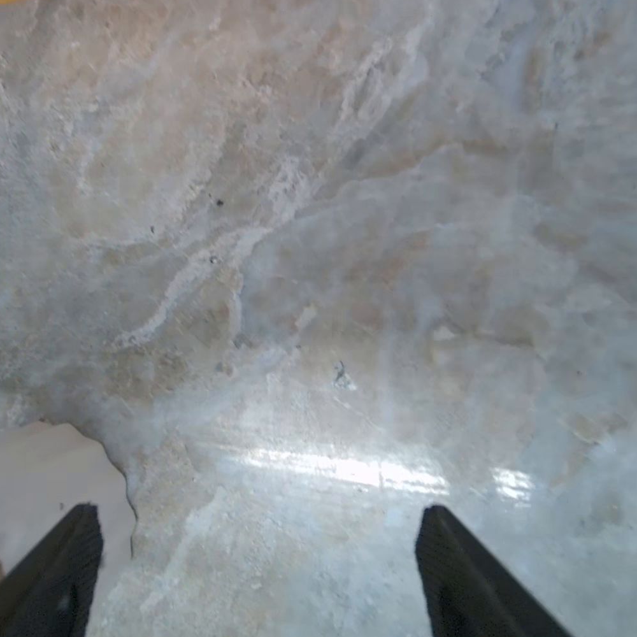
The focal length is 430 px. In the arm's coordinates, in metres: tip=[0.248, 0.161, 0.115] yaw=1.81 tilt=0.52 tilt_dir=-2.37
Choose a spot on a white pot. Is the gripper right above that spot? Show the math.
White pot: at (4, 489)
Going straight down, the gripper lands at: (334, 396)
Offset right in the picture ~ -0.139 m
Offset up in the picture ~ -0.037 m
Picture right, in the arm's axes = (cos(yaw), sin(yaw)) = (cos(1.81), sin(1.81)) = (-0.237, 0.972)
Picture up, in the arm's axes = (-sin(yaw), cos(yaw)) = (-0.972, -0.237)
Move = offset right * picture right + offset up * picture up = -0.139 * (-0.237, 0.972) + (-0.037) * (-0.972, -0.237) = (0.069, -0.126) m
New position = tip + move = (0.248, 0.161) + (0.069, -0.126) = (0.317, 0.035) m
Distance to move = sqrt(0.069**2 + (-0.126)**2) = 0.144 m
Lined up (within 0.02 m)? 0.144 >= 0.02, so no
